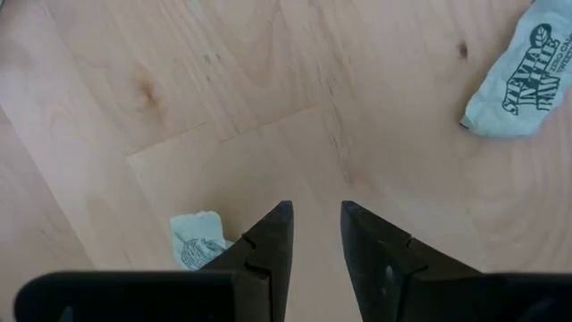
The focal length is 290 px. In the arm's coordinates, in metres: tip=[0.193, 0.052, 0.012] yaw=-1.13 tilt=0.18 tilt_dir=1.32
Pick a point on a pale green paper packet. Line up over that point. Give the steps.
Pale green paper packet: pixel (521, 93)
Where the gripper would land: (320, 182)
Gap right in the image ≈ 0.084 m
Gap up in the image ≈ 0.044 m
Image right, in the arm's axes = (cos(yaw), sin(yaw)) = (cos(-1.13), sin(-1.13)) = (0.427, -0.904)
Image up, in the arm's axes = (-sin(yaw), cos(yaw)) = (0.904, 0.427)
Move = gap right * image right + gap up * image up = 0.084 * (0.427, -0.904) + 0.044 * (0.904, 0.427) = (0.076, -0.057) m
New position = tip + move = (0.193, 0.052) + (0.076, -0.057) = (0.269, -0.005) m
Length of the move = sqrt(0.076^2 + (-0.057)^2) = 0.095 m
Already lined up (within 0.02 m)? 0.095 >= 0.02, so no
